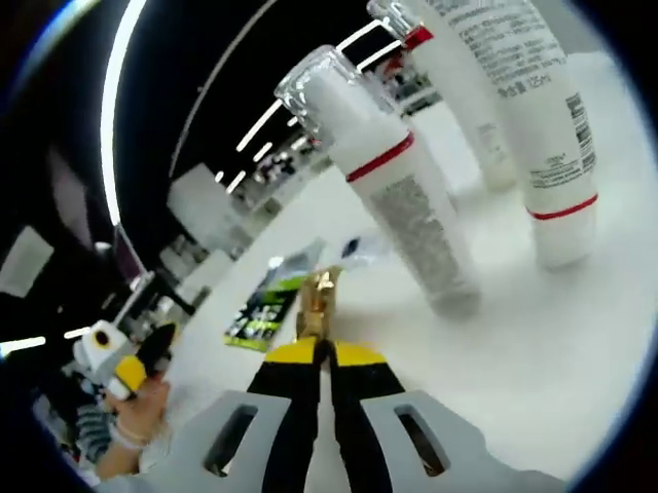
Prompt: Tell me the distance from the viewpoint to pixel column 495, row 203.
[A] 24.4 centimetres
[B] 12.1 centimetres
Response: [B] 12.1 centimetres

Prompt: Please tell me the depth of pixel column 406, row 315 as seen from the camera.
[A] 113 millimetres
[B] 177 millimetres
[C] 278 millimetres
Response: [A] 113 millimetres

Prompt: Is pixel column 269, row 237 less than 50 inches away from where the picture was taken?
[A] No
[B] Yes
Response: [B] Yes

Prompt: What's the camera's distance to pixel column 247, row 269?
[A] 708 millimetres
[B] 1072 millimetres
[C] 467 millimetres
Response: [C] 467 millimetres

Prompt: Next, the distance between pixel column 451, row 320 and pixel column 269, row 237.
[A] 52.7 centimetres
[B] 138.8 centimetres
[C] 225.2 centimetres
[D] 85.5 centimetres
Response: [A] 52.7 centimetres

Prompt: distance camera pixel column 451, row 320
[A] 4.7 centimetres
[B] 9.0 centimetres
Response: [B] 9.0 centimetres

